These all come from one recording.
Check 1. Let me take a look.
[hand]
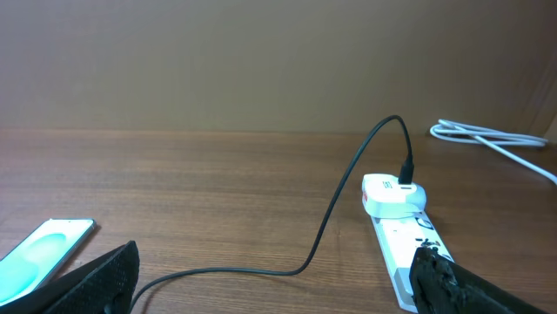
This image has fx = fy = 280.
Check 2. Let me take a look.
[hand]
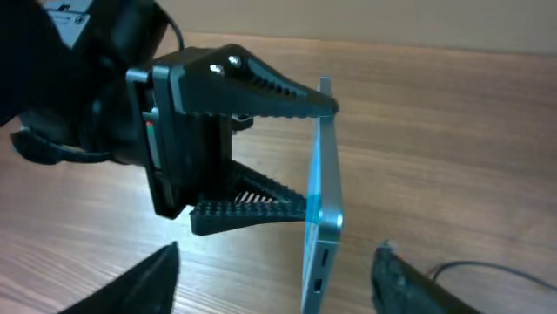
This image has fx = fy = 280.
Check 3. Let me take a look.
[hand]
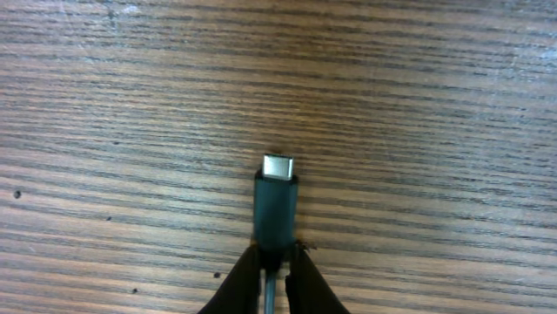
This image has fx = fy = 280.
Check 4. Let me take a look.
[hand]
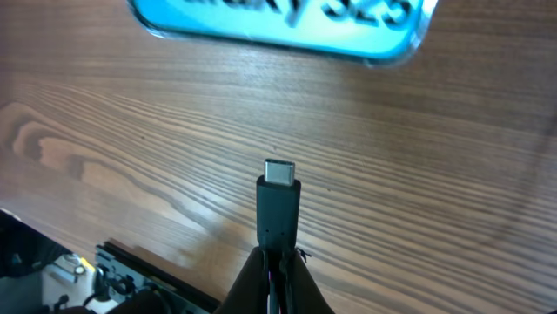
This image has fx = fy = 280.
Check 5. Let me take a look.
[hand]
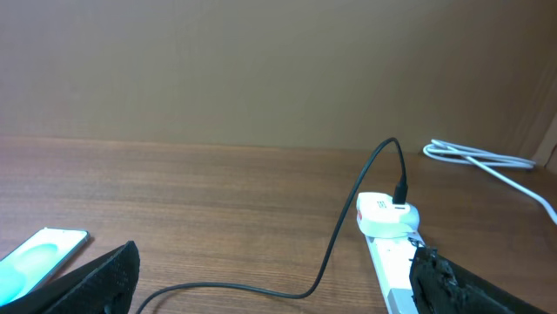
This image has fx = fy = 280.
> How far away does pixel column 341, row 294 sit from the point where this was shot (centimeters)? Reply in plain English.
About 29.5 centimetres.
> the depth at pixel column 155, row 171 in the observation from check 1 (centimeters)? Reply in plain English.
Somewhere near 48.3 centimetres.
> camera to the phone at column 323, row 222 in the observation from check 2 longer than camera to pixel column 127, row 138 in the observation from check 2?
No
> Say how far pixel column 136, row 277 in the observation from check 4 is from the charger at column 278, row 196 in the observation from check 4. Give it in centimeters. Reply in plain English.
Close to 39.2 centimetres.
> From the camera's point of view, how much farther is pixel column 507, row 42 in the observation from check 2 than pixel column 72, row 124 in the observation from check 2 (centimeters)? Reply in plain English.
Pixel column 507, row 42 in the observation from check 2 is farther by 31.1 centimetres.
